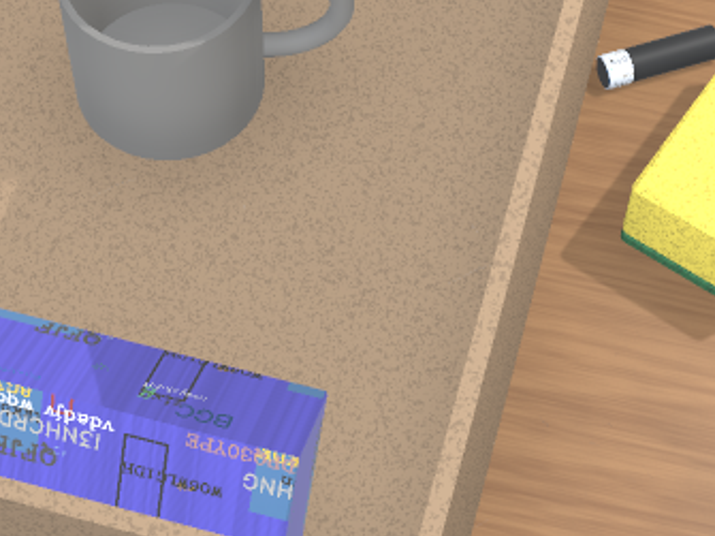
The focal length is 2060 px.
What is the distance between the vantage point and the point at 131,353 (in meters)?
0.700

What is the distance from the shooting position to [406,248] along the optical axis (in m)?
0.805

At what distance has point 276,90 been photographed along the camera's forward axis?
0.839 meters

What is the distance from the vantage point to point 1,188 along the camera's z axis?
2.674 feet

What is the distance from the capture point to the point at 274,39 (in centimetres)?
82.3
